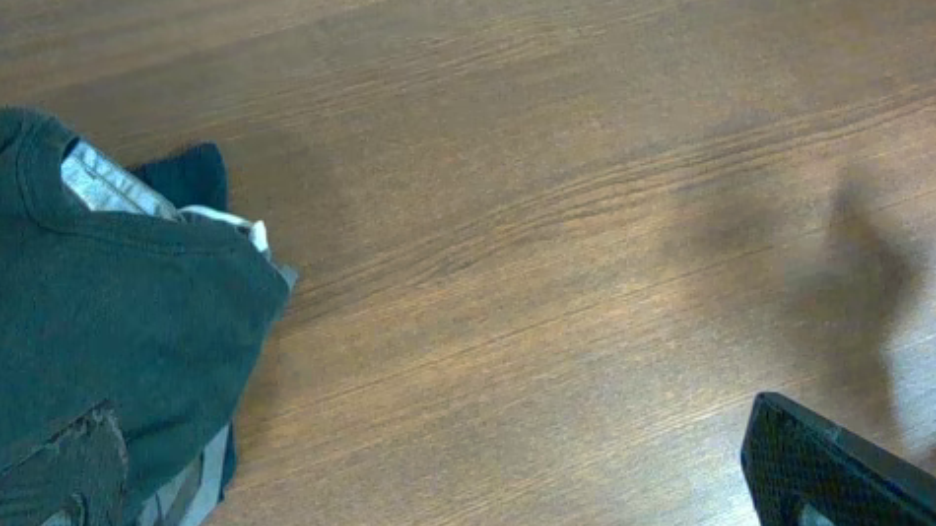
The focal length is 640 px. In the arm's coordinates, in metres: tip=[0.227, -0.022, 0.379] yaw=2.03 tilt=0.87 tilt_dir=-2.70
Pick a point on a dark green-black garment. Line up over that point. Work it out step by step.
Dark green-black garment: pixel (10, 308)
Where the gripper would land: (425, 475)
Gap right in the image ≈ -0.232 m
Gap up in the image ≈ 0.080 m
Image right, in the arm's axes = (cos(yaw), sin(yaw)) = (cos(2.03), sin(2.03)) = (-0.443, 0.896)
Image up, in the arm's axes = (-sin(yaw), cos(yaw)) = (-0.896, -0.443)
Move = gap right * image right + gap up * image up = -0.232 * (-0.443, 0.896) + 0.080 * (-0.896, -0.443) = (0.031, -0.243) m
Target = tip + move = (0.227, -0.022) + (0.031, -0.243) = (0.258, -0.265) m
Distance to move = sqrt(0.031^2 + (-0.243)^2) = 0.245 m
Lined up before the move (within 0.02 m)? 0.245 >= 0.02, so no
